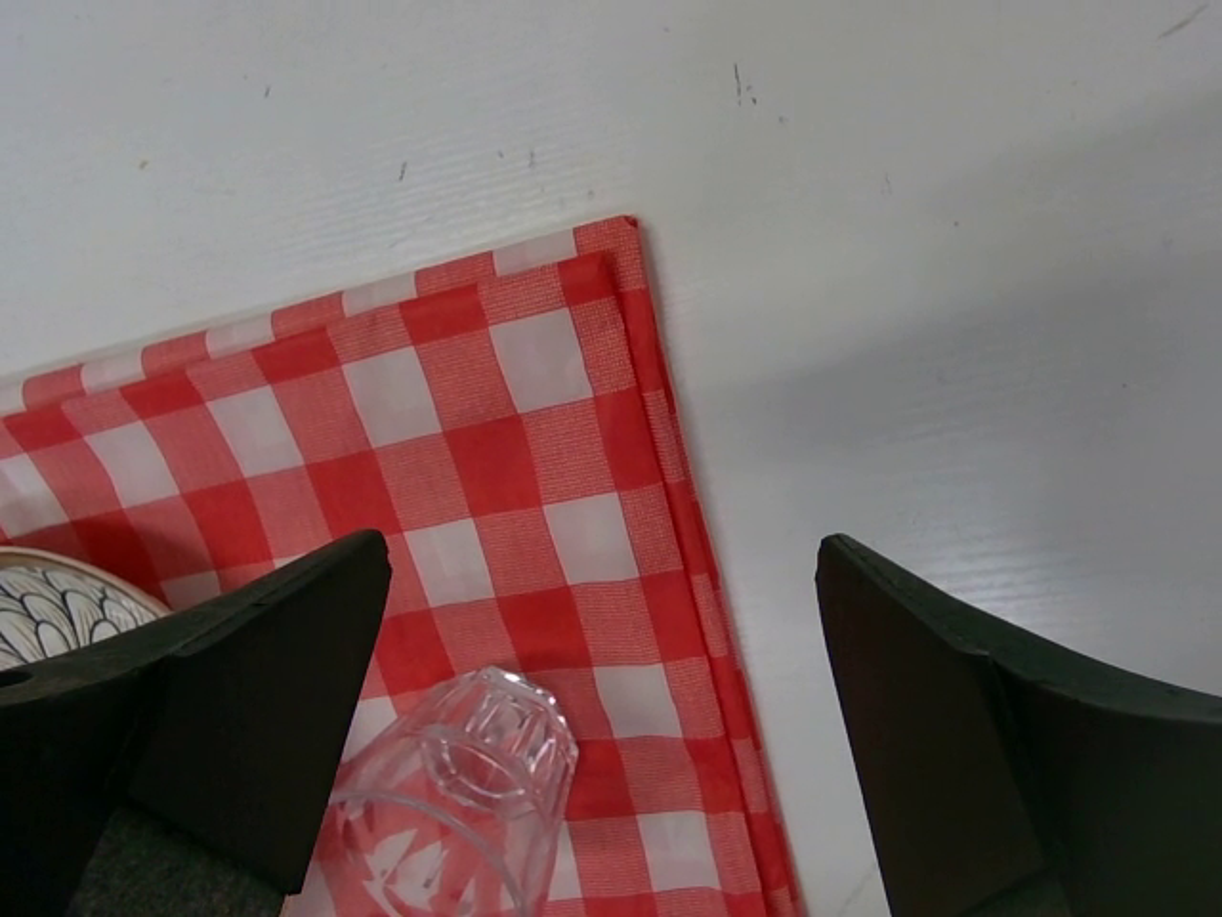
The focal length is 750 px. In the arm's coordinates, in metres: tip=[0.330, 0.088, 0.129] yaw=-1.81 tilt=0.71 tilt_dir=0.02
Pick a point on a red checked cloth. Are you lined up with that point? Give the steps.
Red checked cloth: at (472, 409)
Going straight down, the gripper lands at: (681, 452)
Offset right in the picture: about -0.072 m
Offset up in the picture: about 0.012 m
Picture right, in the arm's axes = (cos(yaw), sin(yaw)) = (cos(-1.81), sin(-1.81)) = (-0.237, -0.972)
Picture up, in the arm's axes = (-sin(yaw), cos(yaw)) = (0.972, -0.237)
Move = offset right * picture right + offset up * picture up = -0.072 * (-0.237, -0.972) + 0.012 * (0.972, -0.237) = (0.029, 0.067) m
Target = tip + move = (0.330, 0.088) + (0.029, 0.067) = (0.359, 0.155) m
Distance to move = sqrt(0.029^2 + 0.067^2) = 0.073 m
Lined up (within 0.02 m)? 0.073 >= 0.02, so no
